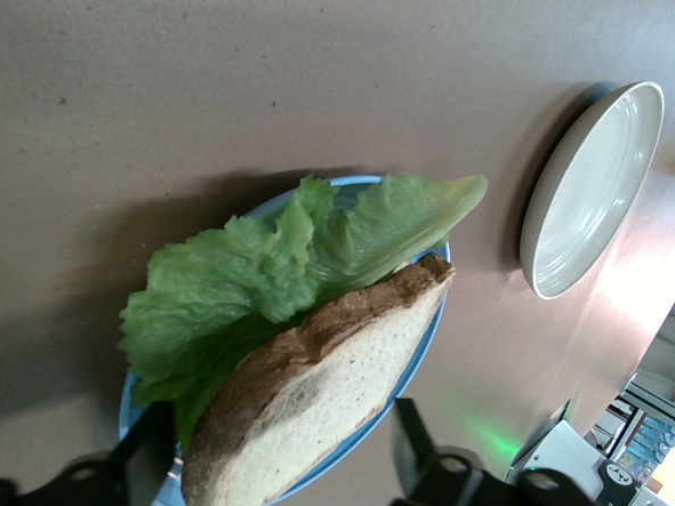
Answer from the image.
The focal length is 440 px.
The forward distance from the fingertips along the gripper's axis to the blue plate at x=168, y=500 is 3.4 cm.
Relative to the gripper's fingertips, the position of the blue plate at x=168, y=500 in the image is lower.
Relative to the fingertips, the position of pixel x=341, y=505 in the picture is lower.
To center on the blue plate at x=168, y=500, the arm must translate left.
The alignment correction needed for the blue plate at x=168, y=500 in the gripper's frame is 5.7 cm left and 5.8 cm down.
